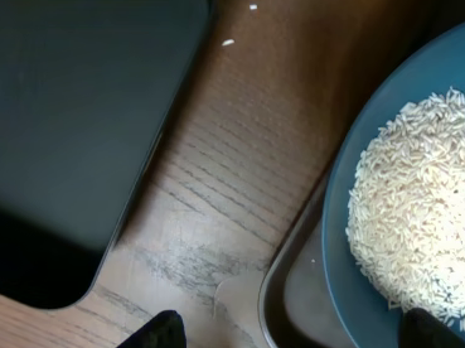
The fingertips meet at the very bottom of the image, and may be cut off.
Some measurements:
| the rice at (450, 202) forward offset from the gripper tips along the approach axis | 12.7 centimeters |
| side offset from the jaws to the rice at (450, 202) | Right 8.7 centimeters |
